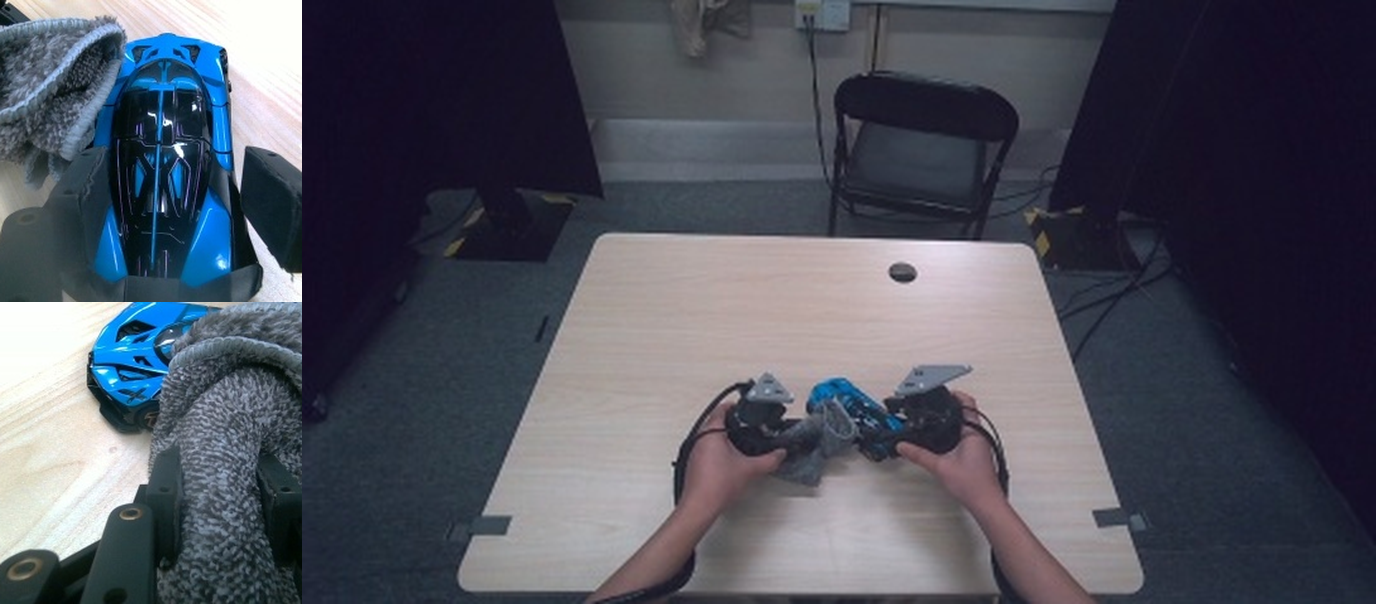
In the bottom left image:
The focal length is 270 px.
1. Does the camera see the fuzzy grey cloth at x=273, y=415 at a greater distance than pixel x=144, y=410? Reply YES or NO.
NO
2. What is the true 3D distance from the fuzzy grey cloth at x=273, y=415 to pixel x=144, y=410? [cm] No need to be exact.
6 centimetres
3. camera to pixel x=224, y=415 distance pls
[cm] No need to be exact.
8 centimetres
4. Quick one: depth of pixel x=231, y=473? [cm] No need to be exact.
7 centimetres
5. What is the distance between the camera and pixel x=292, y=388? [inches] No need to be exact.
3 inches
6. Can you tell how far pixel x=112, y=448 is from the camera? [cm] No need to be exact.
13 centimetres
